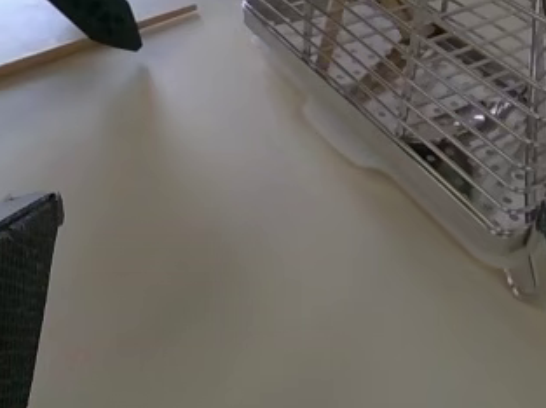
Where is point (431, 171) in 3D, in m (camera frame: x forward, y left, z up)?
(0.291, -0.065, 0.014)

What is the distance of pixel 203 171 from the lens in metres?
0.32

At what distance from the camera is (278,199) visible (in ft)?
0.99

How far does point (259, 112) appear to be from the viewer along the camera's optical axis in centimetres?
34.8

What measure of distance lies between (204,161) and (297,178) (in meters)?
0.04

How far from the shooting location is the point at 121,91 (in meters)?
0.36

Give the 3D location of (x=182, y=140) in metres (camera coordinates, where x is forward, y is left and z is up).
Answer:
(0.333, 0.045, 0.031)

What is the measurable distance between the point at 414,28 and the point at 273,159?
0.09m

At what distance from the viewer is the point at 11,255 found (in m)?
0.08

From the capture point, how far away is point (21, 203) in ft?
0.30

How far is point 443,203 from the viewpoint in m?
0.28

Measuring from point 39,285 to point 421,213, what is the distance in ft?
0.73

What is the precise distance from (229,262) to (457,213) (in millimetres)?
92

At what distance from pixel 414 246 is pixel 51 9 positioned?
28.6 cm

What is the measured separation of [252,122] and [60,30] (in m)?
0.15

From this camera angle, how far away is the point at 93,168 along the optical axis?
31.8cm

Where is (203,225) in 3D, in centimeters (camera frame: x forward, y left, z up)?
(29.1, 3.0, -0.9)

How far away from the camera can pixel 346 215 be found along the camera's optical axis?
0.965 ft
